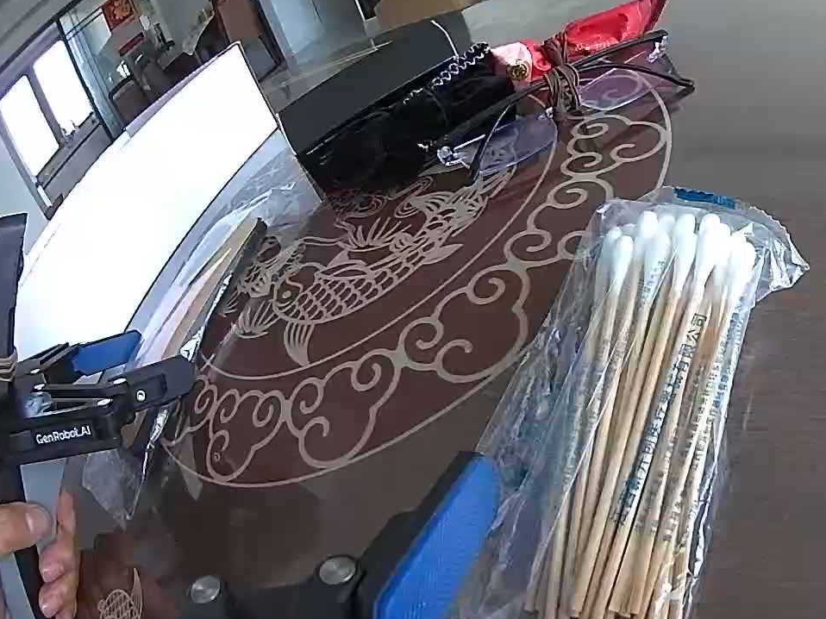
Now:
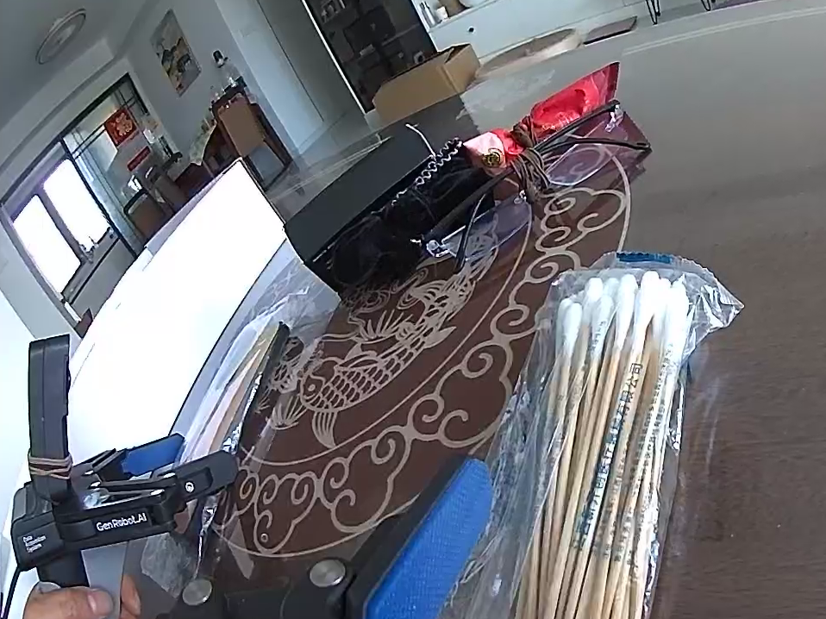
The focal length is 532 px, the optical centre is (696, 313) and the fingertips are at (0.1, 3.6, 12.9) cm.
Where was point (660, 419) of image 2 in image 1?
[724, 381]
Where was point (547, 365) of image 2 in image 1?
[588, 303]
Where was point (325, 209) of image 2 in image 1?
[325, 100]
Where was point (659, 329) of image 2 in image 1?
[720, 280]
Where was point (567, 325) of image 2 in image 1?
[616, 260]
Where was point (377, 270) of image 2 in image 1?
[378, 171]
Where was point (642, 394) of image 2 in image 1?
[703, 350]
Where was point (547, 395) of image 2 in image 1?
[587, 337]
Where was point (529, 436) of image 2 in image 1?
[560, 382]
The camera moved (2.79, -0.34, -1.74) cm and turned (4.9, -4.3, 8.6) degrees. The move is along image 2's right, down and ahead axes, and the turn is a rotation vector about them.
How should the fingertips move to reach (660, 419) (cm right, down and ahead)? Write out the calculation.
Match in image 1: (724, 381)
Lens distortion: small
With the camera's turn undone = (724, 381) rotated by (-4.9, 4.3, -8.6) degrees = (778, 420)
Shift in x = 778 - 660 = 118 px
Pixels from centre = 778 - 696 = 82 px
Depth = (focal length × move right - pixels from centre × move ahead) / shift = (532 × 2.79 - 82 × (-1.74)) / 118 = (1484.28 - (-142.68)) / 118 = 1626.96 / 118 = 13.8 cm
Right of the camera = (x - centre x) × depth / focal length = (660 - 696) × 13.8 / 532 = -0.9 cm
Down from the camera = (y - centre y) × depth / focal length = (419 - 313) × 13.8 / 532 = 2.7 cm
Offset = (right, down, depth) - fingertips = (-0.9, 2.7, 13.8) - (0.1, 3.6, 12.9) = (-1.0, -0.9, 0.9) cm
If I closed now, would that point be between the fingertips? maybe
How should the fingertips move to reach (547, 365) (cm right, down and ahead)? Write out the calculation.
Match in image 1: (588, 303)
Lens distortion: small
With the camera's turn undone = (588, 303) rotated by (-4.9, 4.3, -8.6) degrees = (632, 361)
Shift in x = 632 - 547 = 85 px
Pixels from centre = 632 - 696 = -64 px
Depth = (focal length × move right - pixels from centre × move ahead) / shift = (532 × 2.79 - (-64) × (-1.74)) / 85 = (1484.28 - 111.36) / 85 = 1372.92 / 85 = 16.2 cm
Right of the camera = (x - centre x) × depth / focal length = (547 - 696) × 16.2 / 532 = -4.5 cm
Down from the camera = (y - centre y) × depth / focal length = (365 - 313) × 16.2 / 532 = 1.6 cm
Offset = (right, down, depth) - fingertips = (-4.5, 1.6, 16.2) - (0.1, 3.6, 12.9) = (-4.6, -2.0, 3.3) cm
If I closed now, would that point be between the fingertips? no
